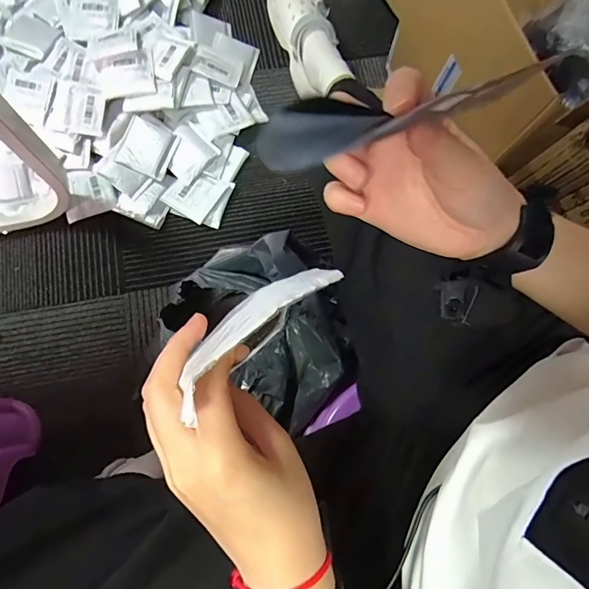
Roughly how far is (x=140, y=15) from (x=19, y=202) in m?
0.513

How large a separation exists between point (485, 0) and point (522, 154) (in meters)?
0.355

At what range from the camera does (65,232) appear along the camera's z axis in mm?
902

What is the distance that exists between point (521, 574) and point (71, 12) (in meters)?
1.237

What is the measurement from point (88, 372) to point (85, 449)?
142mm

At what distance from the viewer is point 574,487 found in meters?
0.214

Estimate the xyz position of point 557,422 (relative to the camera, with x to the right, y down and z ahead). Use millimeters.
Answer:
(163, 80, 264)

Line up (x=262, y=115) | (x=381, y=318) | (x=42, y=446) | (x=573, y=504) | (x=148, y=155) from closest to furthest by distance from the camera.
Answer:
1. (x=573, y=504)
2. (x=381, y=318)
3. (x=42, y=446)
4. (x=148, y=155)
5. (x=262, y=115)

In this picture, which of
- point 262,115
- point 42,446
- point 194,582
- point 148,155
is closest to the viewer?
point 194,582

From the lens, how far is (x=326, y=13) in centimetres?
90.1

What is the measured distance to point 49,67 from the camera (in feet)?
3.027

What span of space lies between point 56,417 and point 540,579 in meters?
0.832

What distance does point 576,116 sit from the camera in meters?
0.577

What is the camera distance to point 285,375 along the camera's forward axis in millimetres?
562

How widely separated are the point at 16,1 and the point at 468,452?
1335 millimetres

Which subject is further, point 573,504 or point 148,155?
point 148,155

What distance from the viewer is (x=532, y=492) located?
229mm

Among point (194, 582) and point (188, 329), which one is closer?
point (188, 329)

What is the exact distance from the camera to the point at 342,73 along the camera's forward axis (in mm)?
849

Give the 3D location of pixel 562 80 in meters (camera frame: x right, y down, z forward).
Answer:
(0.422, -0.337, 0.670)

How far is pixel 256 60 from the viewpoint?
1018mm

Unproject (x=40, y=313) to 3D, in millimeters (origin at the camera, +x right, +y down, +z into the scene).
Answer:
(-514, 38, 860)

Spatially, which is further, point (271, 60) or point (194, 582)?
point (271, 60)
